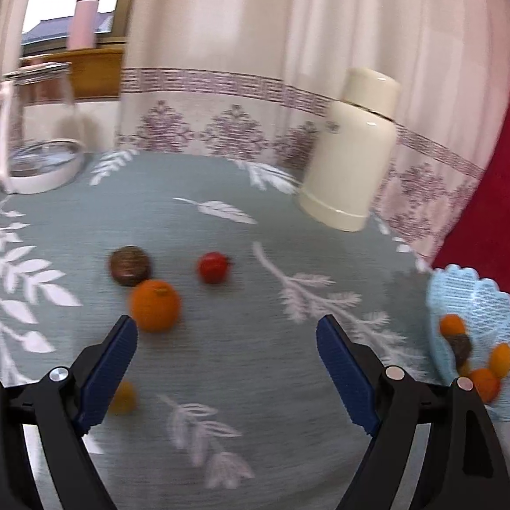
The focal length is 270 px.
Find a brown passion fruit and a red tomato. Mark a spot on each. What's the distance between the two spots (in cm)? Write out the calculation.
Brown passion fruit: pixel (130, 264), depth ≈ 22.2 cm
Red tomato: pixel (213, 267), depth ≈ 24.0 cm
Offset in the image plane ≈ 7.1 cm
Depth offset = 24.0 - 22.2 = 1.8 cm
Total distance = sqrt(offset in the image plane^2 + depth offset^2) = sqrt(7.1^2 + 1.8^2) = 7.3 cm
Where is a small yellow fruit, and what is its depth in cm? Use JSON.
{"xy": [123, 397], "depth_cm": 13.3}
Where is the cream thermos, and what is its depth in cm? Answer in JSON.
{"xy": [353, 149], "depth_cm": 32.6}
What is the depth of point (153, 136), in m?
0.509
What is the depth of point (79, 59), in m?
0.410
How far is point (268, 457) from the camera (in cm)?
13.0
